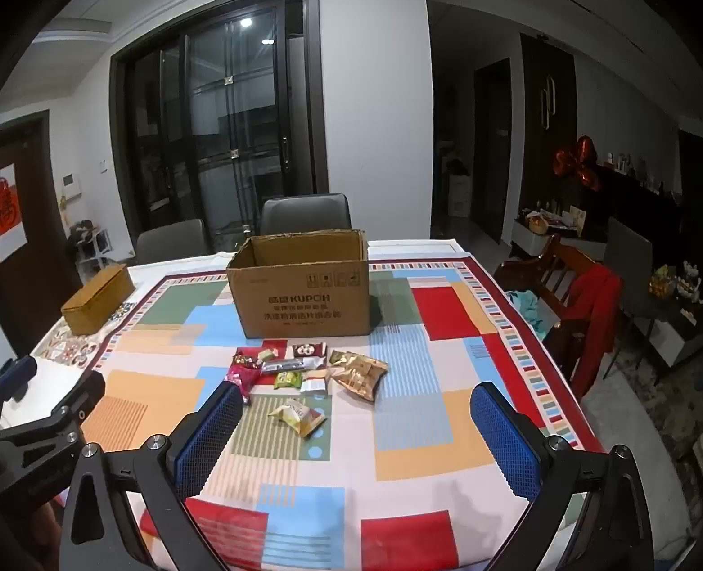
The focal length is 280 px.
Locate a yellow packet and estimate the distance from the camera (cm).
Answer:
(298, 416), 31.6 cm

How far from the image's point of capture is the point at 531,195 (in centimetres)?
213.9

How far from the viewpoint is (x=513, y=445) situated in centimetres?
6.3

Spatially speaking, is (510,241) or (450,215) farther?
(450,215)

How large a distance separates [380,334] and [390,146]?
1238 millimetres

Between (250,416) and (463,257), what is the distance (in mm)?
685

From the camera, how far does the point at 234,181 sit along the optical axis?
5.173 feet

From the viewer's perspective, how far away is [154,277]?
2.599 ft

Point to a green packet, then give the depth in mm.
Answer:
(288, 380), 390 mm

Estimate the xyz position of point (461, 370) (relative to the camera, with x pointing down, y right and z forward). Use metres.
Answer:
(0.133, 0.174, 0.398)

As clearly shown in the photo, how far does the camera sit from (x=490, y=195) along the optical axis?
2895mm

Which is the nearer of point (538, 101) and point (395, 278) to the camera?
point (395, 278)

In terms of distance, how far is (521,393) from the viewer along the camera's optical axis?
0.341 meters

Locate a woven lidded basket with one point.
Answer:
[97,299]

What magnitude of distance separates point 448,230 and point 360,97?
2.206m

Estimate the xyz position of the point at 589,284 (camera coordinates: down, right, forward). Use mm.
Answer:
(-14, 654, 555)

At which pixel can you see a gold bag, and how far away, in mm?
(359, 373), 366 mm

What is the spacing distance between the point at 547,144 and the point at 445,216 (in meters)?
1.816

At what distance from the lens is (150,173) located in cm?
169.8

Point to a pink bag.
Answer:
(241, 378)

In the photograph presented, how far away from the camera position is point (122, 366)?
420mm

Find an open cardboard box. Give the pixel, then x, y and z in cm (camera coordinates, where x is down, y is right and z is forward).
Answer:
(302, 301), at (2.6, -7.9, 44.5)

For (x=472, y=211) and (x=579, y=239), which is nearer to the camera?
(x=579, y=239)
